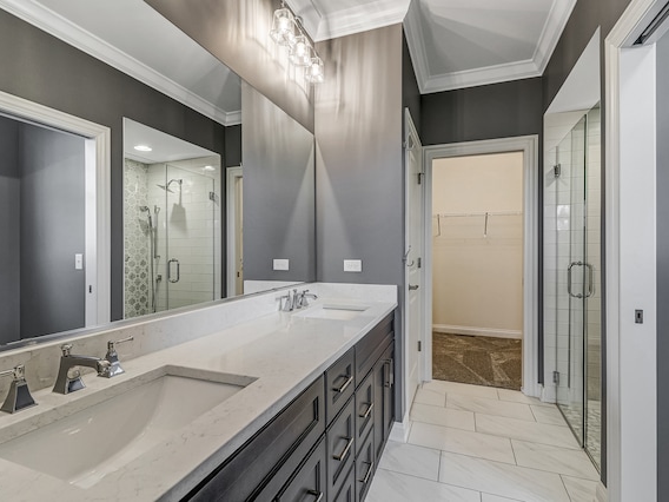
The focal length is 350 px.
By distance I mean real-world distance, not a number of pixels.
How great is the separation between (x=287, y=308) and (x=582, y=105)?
242cm

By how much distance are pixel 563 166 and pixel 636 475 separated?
1994 millimetres

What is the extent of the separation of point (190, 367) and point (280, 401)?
1.18ft

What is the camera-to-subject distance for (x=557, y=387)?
2813 mm

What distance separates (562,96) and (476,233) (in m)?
2.56

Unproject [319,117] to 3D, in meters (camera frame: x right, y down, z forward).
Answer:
(-0.10, -0.93, 2.47)

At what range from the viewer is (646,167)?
1447 millimetres

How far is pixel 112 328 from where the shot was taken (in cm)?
107

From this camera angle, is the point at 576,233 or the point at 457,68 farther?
the point at 457,68

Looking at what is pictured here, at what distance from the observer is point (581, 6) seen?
1973 mm

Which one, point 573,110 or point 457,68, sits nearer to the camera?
point 573,110

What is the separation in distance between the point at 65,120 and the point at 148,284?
543 millimetres

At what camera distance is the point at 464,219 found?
4887 millimetres

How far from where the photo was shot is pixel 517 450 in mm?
2182

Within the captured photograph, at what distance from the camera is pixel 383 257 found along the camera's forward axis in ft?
7.57

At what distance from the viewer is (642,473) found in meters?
1.45

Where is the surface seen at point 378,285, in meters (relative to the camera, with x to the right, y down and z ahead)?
(0.29, 0.23, 2.32)

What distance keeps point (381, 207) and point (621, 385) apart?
1473 mm

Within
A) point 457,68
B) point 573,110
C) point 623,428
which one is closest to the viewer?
point 623,428

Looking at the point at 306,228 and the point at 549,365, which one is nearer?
the point at 306,228

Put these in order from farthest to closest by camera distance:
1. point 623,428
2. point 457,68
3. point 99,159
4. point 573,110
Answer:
point 457,68
point 573,110
point 623,428
point 99,159

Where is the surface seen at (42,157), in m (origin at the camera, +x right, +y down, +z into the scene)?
(-0.73, -0.24, 0.89)

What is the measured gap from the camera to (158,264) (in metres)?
1.24
